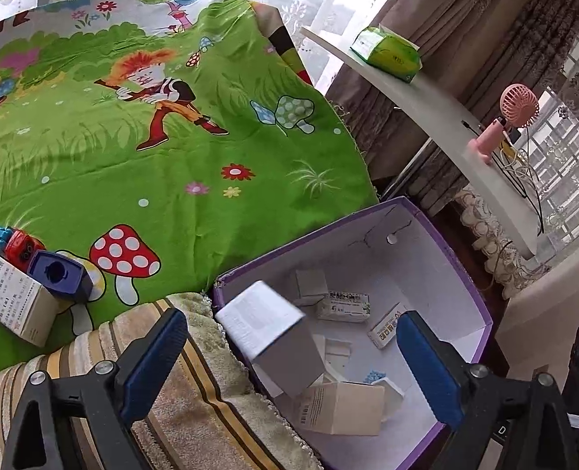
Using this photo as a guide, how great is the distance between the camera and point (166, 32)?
0.374 metres

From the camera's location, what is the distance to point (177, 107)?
1.062ft

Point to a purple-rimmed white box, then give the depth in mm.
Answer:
(437, 240), 357 mm

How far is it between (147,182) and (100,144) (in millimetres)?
91

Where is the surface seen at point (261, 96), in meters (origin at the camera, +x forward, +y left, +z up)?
(0.359, 0.041, 0.202)

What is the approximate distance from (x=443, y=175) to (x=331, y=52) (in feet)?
3.482

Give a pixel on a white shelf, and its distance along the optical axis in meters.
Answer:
(428, 114), 0.417 meters

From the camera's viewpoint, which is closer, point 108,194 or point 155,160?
point 108,194

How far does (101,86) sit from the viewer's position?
0.299 metres

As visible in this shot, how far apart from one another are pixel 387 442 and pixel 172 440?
0.258m

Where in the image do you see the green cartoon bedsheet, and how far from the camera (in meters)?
[140,141], 0.269 meters

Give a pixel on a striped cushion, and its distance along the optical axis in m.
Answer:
[189,406], 0.109 m

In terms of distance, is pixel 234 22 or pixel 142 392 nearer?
pixel 142 392

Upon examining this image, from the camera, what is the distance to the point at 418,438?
198mm

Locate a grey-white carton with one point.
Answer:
(271, 338)

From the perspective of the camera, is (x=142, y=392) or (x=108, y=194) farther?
(x=108, y=194)

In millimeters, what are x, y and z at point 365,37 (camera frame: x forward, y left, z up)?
(463, -164, 430)

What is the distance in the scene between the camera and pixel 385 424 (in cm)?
27.4

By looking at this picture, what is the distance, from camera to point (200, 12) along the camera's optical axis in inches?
14.49

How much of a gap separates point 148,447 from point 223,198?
221 millimetres

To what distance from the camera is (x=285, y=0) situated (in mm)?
524

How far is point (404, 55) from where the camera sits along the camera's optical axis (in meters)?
0.457
